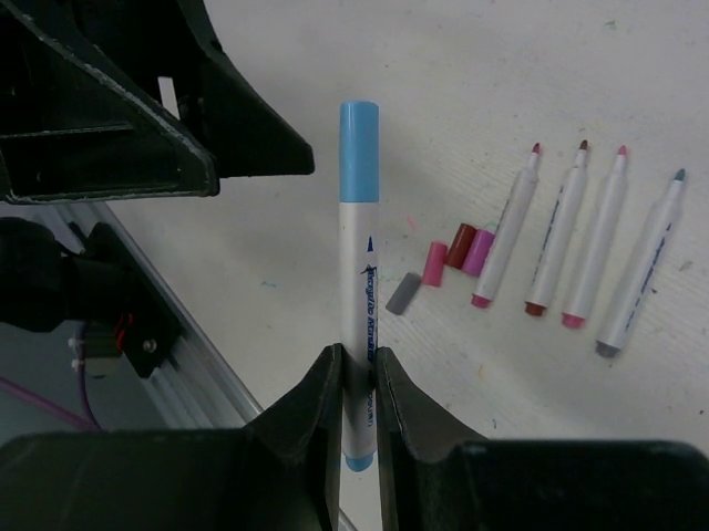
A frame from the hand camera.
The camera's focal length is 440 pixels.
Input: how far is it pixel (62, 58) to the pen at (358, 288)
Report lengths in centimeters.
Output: Around 12.8 centimeters
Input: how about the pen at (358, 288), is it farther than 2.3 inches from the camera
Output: Yes
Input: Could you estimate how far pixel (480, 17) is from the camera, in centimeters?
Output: Around 31.6 centimeters
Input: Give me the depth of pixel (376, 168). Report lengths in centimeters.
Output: Around 13.1 centimeters
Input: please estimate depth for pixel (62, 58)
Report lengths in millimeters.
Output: Around 146 millimeters
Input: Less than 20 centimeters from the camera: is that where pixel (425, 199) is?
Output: No
